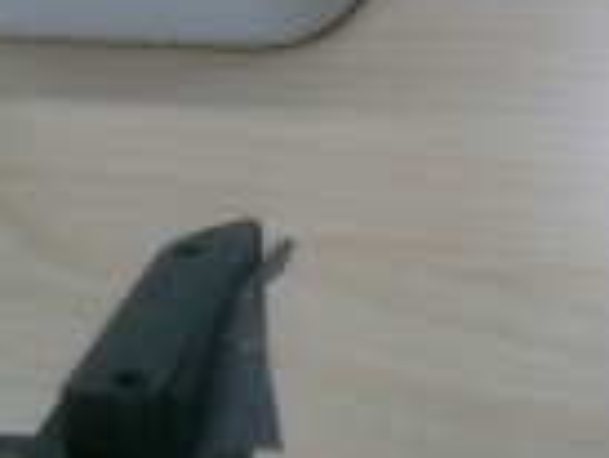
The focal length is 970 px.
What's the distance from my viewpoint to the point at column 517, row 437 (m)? 0.162 m
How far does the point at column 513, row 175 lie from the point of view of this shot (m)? 0.218 m
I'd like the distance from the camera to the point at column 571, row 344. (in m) 0.174 m
